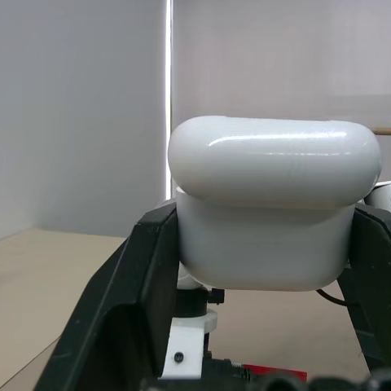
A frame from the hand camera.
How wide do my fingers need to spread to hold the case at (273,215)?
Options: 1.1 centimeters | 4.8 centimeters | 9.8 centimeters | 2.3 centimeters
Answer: 4.8 centimeters
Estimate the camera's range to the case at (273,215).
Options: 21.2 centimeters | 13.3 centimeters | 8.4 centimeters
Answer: 8.4 centimeters
